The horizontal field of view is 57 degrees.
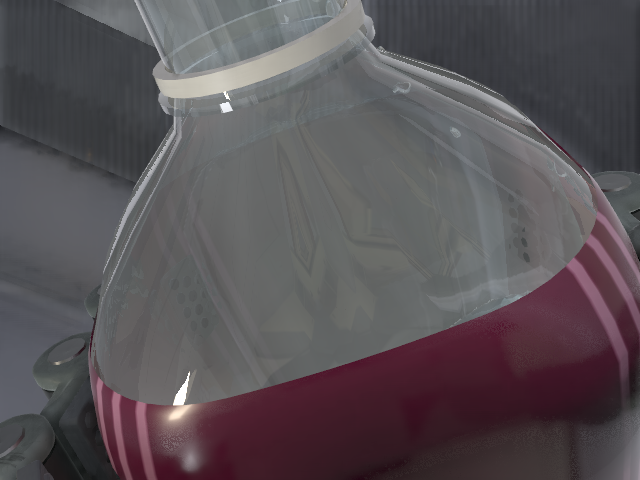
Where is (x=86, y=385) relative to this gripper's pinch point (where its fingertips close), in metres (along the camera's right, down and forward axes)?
(-0.052, 0.024, -0.042)

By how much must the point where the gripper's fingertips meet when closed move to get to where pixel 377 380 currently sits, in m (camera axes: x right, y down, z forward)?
(-0.003, 0.014, -0.079)

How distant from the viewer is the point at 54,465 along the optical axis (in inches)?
3.84

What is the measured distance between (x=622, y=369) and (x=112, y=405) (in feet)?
0.22

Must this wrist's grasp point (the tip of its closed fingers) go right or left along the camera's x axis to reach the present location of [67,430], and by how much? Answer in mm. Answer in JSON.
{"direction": "left", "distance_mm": 53}

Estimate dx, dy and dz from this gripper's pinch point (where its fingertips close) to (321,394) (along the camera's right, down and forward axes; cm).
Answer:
(-1.0, 1.5, -7.9)

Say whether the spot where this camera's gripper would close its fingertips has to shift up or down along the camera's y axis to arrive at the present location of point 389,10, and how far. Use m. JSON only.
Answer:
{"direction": "up", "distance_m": 0.095}

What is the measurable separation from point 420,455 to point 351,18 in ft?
0.19

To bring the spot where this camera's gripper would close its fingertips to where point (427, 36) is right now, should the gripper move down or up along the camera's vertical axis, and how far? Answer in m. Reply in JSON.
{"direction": "up", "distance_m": 0.086}

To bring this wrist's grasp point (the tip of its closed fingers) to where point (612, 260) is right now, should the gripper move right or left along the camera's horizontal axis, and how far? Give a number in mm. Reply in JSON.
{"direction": "right", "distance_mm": 28}

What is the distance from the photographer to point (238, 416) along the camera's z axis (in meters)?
0.07

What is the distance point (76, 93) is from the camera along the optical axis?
0.881 feet

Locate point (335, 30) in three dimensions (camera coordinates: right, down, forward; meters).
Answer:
(0.002, -0.027, 0.077)

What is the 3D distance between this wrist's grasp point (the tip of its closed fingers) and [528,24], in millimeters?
143

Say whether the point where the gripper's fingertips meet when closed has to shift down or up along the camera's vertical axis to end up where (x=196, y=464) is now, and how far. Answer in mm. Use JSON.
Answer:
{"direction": "down", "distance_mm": 25}

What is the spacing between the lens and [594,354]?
0.07 metres

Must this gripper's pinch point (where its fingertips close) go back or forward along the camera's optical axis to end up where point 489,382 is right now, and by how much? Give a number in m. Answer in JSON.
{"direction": "back", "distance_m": 0.078}

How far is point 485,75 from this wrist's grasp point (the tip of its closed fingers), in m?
0.14

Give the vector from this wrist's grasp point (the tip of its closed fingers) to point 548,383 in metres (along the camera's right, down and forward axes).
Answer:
(0.018, 0.014, -0.078)
